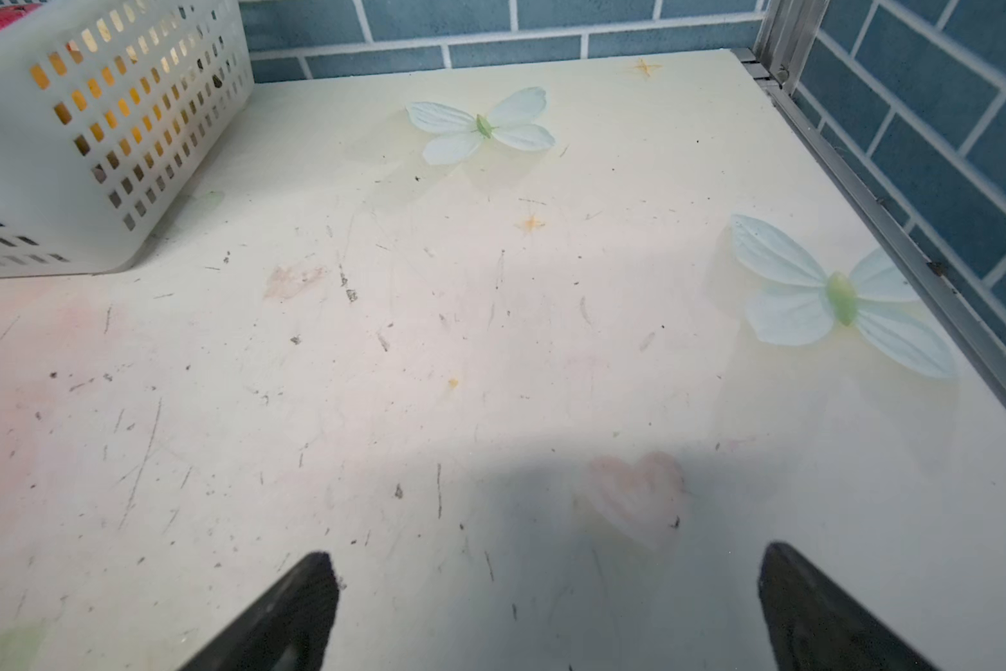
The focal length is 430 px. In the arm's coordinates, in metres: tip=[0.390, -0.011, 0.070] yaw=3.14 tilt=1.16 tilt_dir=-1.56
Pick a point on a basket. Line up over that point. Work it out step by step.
Basket: at (69, 119)
Where the gripper would land: (543, 614)
Error right in the picture ≈ -0.201 m
Error up in the picture ≈ 0.165 m
Picture right, in the arm's axes = (cos(yaw), sin(yaw)) = (cos(3.14), sin(3.14)) = (-1.000, 0.002)
Picture up, in the arm's axes = (-sin(yaw), cos(yaw)) = (-0.002, -1.000)
Move = error right · picture right + error up · picture up = -0.201 · (-1.000, 0.002) + 0.165 · (-0.002, -1.000) = (0.201, -0.165) m
Target = tip + move = (0.390, -0.011) + (0.201, -0.165) = (0.591, -0.176) m
Distance to move = √(0.201² + (-0.165)²) = 0.260 m
Already lined up (within 0.02 m)? 0.260 ≥ 0.02, so no
